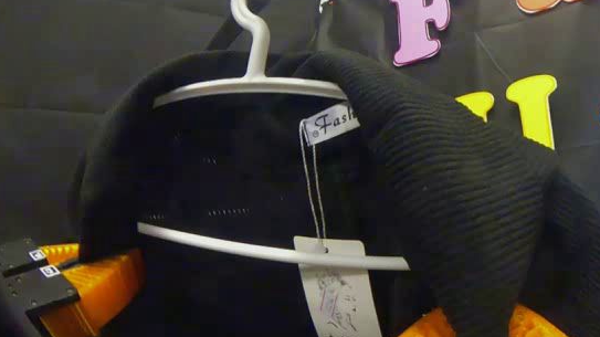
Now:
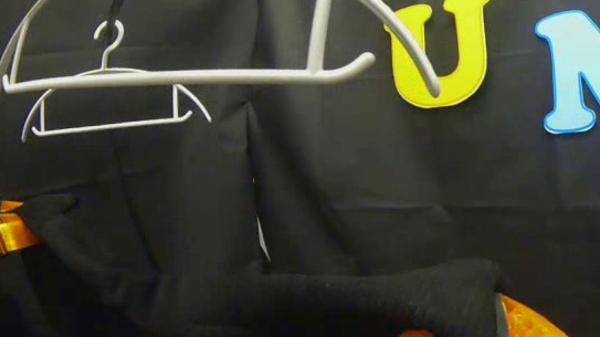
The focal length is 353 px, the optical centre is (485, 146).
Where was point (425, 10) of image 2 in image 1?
[487, 98]
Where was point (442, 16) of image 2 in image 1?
[505, 105]
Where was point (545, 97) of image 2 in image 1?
out of view
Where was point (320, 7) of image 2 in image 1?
moved
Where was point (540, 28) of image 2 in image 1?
out of view
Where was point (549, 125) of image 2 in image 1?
out of view
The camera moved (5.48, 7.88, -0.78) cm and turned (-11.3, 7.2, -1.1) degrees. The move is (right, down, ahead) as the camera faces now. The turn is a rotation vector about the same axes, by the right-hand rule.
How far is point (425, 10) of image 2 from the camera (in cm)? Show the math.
In image 1: (487, 98)
Lens distortion: too large to triangulate
Depth ≈ 80.4 cm
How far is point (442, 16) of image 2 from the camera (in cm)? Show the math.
In image 1: (505, 105)
Lens distortion: too large to triangulate
Depth ≈ 79.3 cm
